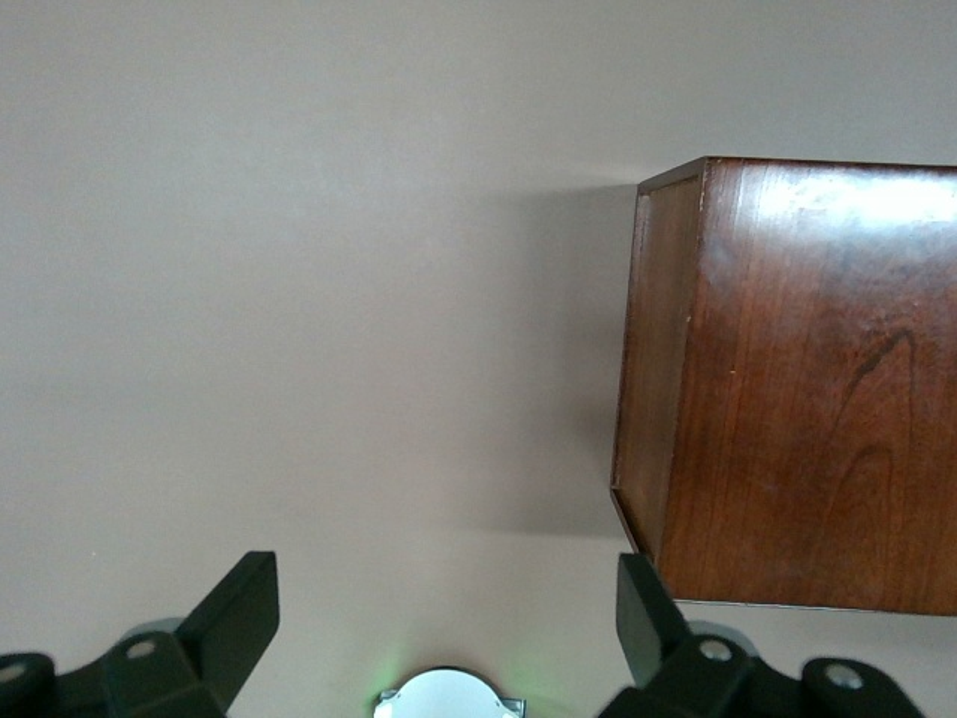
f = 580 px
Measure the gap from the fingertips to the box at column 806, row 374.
36.5 centimeters
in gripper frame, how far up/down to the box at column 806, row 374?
up by 3.2 centimeters
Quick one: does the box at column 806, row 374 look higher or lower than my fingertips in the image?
higher
